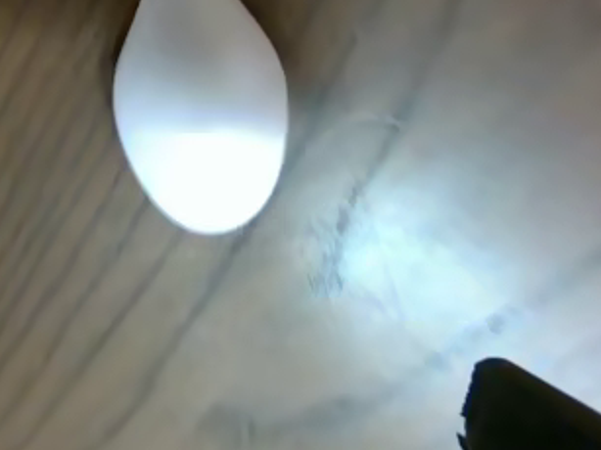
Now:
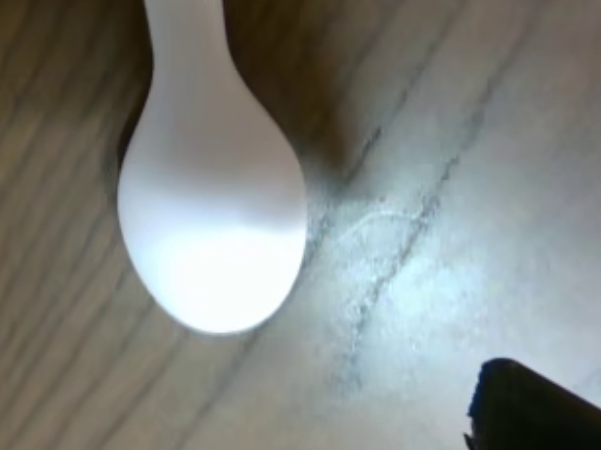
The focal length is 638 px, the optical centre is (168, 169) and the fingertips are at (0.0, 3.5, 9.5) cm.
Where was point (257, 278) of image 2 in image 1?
[242, 181]
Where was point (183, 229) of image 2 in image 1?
[174, 128]
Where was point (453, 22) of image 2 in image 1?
out of view
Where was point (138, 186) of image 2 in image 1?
[132, 91]
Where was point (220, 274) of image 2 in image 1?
[208, 172]
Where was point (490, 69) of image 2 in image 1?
out of view
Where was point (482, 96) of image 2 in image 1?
[449, 2]
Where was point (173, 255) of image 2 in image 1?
[166, 157]
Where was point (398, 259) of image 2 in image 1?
[374, 161]
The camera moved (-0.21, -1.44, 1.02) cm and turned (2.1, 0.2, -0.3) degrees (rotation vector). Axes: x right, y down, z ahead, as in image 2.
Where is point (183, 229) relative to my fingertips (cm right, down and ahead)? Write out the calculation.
In image 1: (174, 128)
Lens distortion: small
Corrected for the turn = (174, 128) rotated by (-2.1, -0.2, 0.3) degrees = (172, 151)
Parallax in y = 151 - 229 = -78 px
Pixels from centre = 151 - 169 = -18 px
Depth = (focal length · move down - pixels from centre · move ahead) / parallax = (638 · (-1.44) - (-18) · 1.02) / (-78) = (-918.72 - (-18.36)) / (-78) = -900.36 / (-78) = 11.5 cm
Right of the camera = (x - centre x) · depth / focal length = (183 - 168) · 11.5 / 638 = 0.3 cm
Down from the camera = (y - centre y) · depth / focal length = (229 - 169) · 11.5 / 638 = 1.1 cm
Offset = (right, down, depth) - fingertips = (0.3, 1.1, 11.5) - (0.0, 3.5, 9.5) = (0.3, -2.4, 2.0) cm
Between the fingers? no
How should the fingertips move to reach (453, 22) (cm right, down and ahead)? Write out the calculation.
In image 1: out of view, so can't triangulate
Depth ≈ 10.6 cm
Right of the camera = (x - centre x) · depth / focal length = (453 - 168) · 10.6 / 638 = 4.7 cm
Down from the camera = (y - centre y) · depth / focal length = (22 - 169) · 10.6 / 638 = -2.4 cm
Offset = (right, down, depth) - fingertips = (4.7, -2.4, 10.6) - (0.0, 3.5, 9.5) = (4.7, -5.9, 1.1) cm
Between the fingers? no
